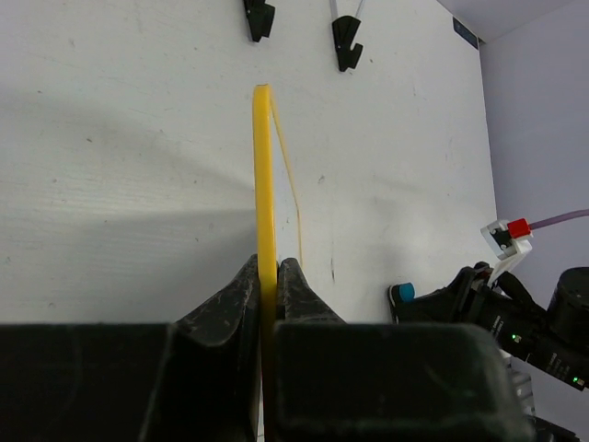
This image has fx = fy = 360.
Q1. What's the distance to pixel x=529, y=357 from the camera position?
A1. 36.5 cm

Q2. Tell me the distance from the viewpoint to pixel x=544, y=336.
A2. 35.4 cm

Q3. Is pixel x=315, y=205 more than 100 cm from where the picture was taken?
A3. No

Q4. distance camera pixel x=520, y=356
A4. 37.3 cm

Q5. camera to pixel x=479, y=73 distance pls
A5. 78.5 cm

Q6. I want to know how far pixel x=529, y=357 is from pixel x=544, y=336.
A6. 2.8 cm

